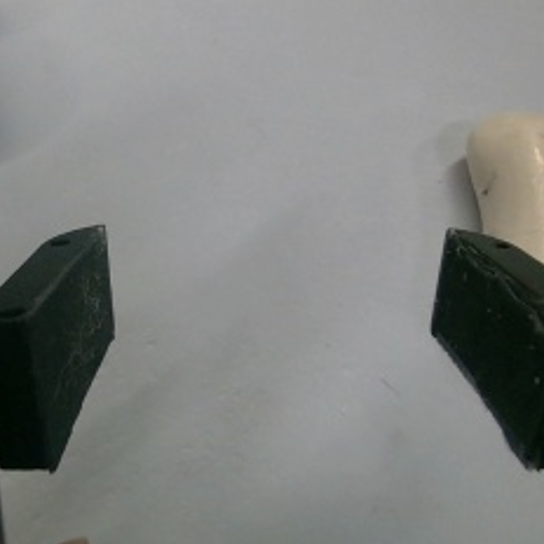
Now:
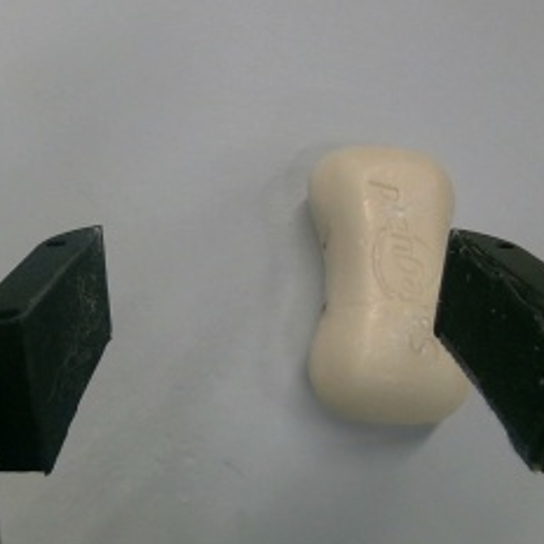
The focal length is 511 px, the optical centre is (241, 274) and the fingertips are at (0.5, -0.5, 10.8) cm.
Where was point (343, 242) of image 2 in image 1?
[512, 183]
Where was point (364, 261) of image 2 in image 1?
[537, 197]
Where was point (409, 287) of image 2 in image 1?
out of view
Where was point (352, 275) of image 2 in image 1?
[524, 210]
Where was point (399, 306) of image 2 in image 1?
out of view
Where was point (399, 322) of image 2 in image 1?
out of view
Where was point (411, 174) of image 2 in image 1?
out of view
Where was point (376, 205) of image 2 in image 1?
out of view
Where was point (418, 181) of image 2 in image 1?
out of view
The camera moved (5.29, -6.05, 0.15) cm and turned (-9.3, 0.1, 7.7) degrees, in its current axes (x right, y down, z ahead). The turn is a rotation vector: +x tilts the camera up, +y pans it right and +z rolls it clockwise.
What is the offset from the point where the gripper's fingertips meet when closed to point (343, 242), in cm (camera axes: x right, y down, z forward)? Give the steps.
Match in image 1: (512, 183)
Lens distortion: small
With the camera's turn undone = (512, 183) rotated by (9.3, -0.1, -7.7) degrees = (503, 56)
Shift in y = 56 - 242 = -186 px
Pixels from centre = 56 - 274 = -218 px
Depth = (focal length * move down - pixels from centre * move ahead) / shift = (511 * (-6.05) - (-218) * 0.15) / (-186) = (-3091.55 - (-32.7)) / (-186) = -3058.85 / (-186) = 16.4 cm
Right of the camera = (x - centre x) * depth / focal length = (343 - 241) * 16.4 / 511 = 3.3 cm
Down from the camera = (y - centre y) * depth / focal length = (242 - 274) * 16.4 / 511 = -1.0 cm
Offset = (right, down, depth) - fingertips = (3.3, -1.0, 16.4) - (0.5, -0.5, 10.8) = (2.8, -0.5, 5.6) cm
Between the fingers? no
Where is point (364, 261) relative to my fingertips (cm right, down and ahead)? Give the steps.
Match in image 1: (537, 197)
Lens distortion: small
With the camera's turn undone = (537, 197) rotated by (9.3, -0.1, -7.7) degrees = (530, 68)
Shift in y = 68 - 261 = -193 px
Pixels from centre = 68 - 274 = -206 px
Depth = (focal length * move down - pixels from centre * move ahead) / shift = (511 * (-6.05) - (-206) * 0.15) / (-193) = (-3091.55 - (-30.9)) / (-193) = -3060.65 / (-193) = 15.9 cm
Right of the camera = (x - centre x) * depth / focal length = (364 - 241) * 15.9 / 511 = 3.8 cm
Down from the camera = (y - centre y) * depth / focal length = (261 - 274) * 15.9 / 511 = -0.4 cm
Offset = (right, down, depth) - fingertips = (3.8, -0.4, 15.9) - (0.5, -0.5, 10.8) = (3.3, 0.1, 5.1) cm
Between the fingers? no
